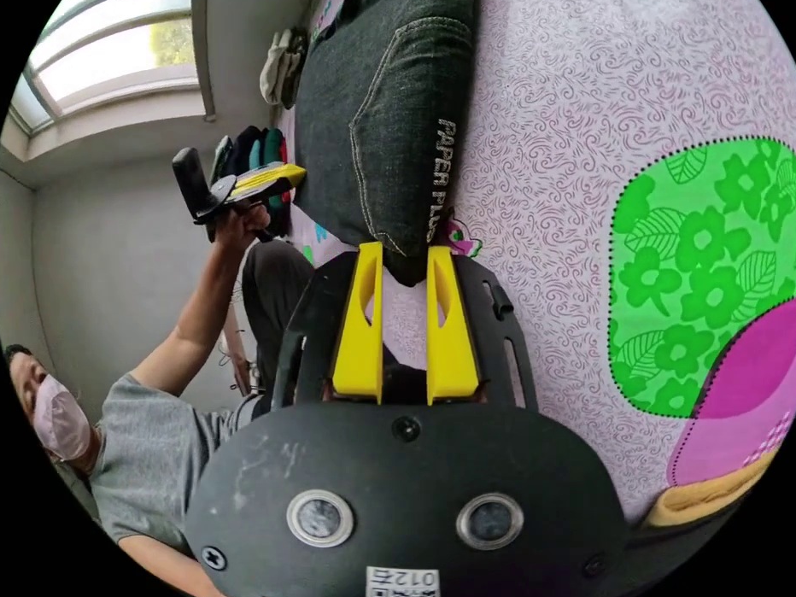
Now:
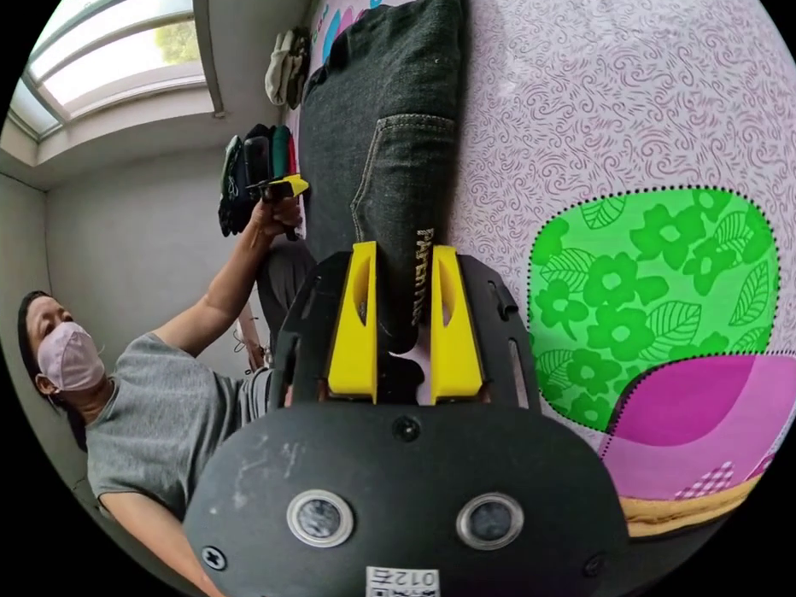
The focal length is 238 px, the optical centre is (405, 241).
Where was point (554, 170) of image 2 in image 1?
[632, 124]
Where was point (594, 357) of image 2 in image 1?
[688, 331]
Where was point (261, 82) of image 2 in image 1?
[256, 81]
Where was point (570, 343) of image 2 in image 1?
[662, 321]
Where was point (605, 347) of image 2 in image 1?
[699, 316]
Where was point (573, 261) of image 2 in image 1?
[662, 223]
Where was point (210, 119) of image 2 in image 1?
[201, 123]
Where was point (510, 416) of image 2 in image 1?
on the gripper
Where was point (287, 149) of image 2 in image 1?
[279, 151]
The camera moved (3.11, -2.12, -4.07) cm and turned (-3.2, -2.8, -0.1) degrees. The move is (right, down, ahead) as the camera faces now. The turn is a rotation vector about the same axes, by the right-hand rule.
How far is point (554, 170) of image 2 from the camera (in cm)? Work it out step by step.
Match in image 1: (632, 124)
Lens distortion: too large to triangulate
Depth ≈ 10.2 cm
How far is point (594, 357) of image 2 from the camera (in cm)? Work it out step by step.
Match in image 1: (688, 331)
Lens distortion: too large to triangulate
Depth ≈ 8.9 cm
